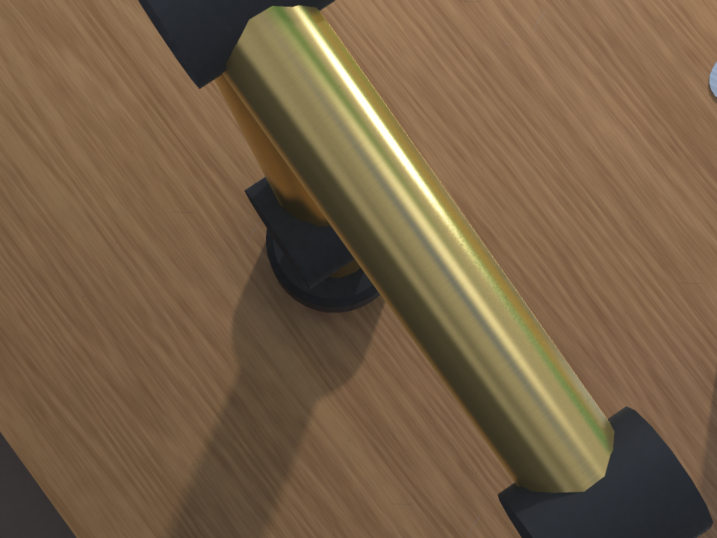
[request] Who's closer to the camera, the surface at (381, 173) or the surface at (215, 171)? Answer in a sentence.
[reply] In this photo, of the surface at (381, 173) and the surface at (215, 171), the one closer to the camera is the surface at (381, 173).
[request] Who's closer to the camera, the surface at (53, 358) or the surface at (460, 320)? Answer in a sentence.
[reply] In this photo, of the surface at (53, 358) and the surface at (460, 320), the one closer to the camera is the surface at (460, 320).
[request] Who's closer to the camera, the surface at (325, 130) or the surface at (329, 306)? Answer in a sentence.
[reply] In this photo, of the surface at (325, 130) and the surface at (329, 306), the one closer to the camera is the surface at (325, 130).
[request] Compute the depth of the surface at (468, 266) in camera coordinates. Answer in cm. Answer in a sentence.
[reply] In this image, the depth of the surface at (468, 266) is roughly 57.6 cm.
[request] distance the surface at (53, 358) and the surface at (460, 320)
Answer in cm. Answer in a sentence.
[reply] Measured point to point, the surface at (53, 358) and the surface at (460, 320) are 35.8 cm apart.
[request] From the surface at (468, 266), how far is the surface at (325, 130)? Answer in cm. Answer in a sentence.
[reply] distance from the surface at (468, 266) to the surface at (325, 130) is roughly 6.9 cm
